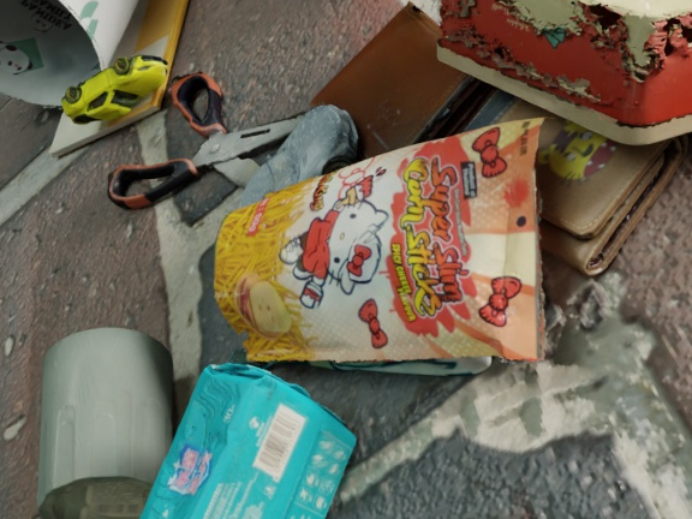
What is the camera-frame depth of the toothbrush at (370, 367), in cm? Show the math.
Opposite edges: (231, 361), (489, 367)
Actual size across the line of sight ≈ 14.6 cm
Size in pixels = sqrt((489 - 231)^2 + (367 - 361)^2) = 258 px
Focal length ≈ 1100 px
Distance from the camera = focal length * actual size / size in pixels = 1100 * 14.6 / 258 = 62.2 cm
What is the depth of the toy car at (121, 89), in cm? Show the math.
Opposite edges: (69, 118), (166, 61)
Actual size across the line of sight ≈ 9.5 cm
Size in pixels = sqrt((166 - 69)^2 + (118 - 61)^2) = 113 px
Distance from the camera = focal length * actual size / size in pixels = 1100 * 9.5 / 113 = 92.5 cm
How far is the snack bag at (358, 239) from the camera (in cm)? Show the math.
Opposite edges: (216, 239), (539, 241)
Actual size across the line of sight ≈ 17.5 cm
Size in pixels = sqrt((539 - 216)^2 + (241 - 239)^2) = 323 px
Distance from the camera = focal length * actual size / size in pixels = 1100 * 17.5 / 323 = 59.6 cm
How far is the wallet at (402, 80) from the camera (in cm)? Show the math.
Opposite edges: (313, 104), (413, 4)
Actual size across the line of sight ≈ 9.0 cm
Size in pixels = sqrt((413 - 313)^2 + (104 - 4)^2) = 141 px
Distance from the camera = focal length * actual size / size in pixels = 1100 * 9.0 / 141 = 70.2 cm
